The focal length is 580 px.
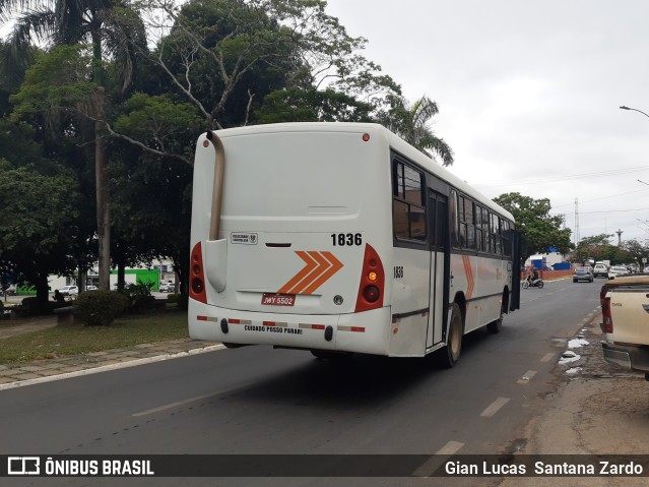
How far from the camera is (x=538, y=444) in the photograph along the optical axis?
5.65m

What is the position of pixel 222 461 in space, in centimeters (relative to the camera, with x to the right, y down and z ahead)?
(-88, 188, 505)

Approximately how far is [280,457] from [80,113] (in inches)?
631

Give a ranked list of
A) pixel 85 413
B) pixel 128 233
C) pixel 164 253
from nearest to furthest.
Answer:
1. pixel 85 413
2. pixel 128 233
3. pixel 164 253

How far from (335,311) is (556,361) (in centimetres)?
591

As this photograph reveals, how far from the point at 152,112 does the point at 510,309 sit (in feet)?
38.4

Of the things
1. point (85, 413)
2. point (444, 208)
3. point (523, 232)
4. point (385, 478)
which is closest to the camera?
point (385, 478)

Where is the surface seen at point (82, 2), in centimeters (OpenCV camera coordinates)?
(-807, -804, 1946)

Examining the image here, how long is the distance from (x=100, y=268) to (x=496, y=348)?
14059mm

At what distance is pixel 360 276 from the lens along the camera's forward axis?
260 inches

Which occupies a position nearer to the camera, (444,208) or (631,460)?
(631,460)

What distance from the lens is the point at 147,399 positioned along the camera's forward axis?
7408mm

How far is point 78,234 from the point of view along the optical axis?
2420 cm

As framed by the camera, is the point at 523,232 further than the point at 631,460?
Yes

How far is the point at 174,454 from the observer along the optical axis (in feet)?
17.1

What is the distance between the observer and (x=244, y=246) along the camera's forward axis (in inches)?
281

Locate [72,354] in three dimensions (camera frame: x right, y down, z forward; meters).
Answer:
(-4.81, 2.11, 11.13)

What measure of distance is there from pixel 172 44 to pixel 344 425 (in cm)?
1727

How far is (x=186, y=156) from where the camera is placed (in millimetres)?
18957

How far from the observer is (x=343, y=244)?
6691 mm

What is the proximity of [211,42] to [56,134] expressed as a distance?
745 cm

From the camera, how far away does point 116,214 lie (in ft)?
66.4
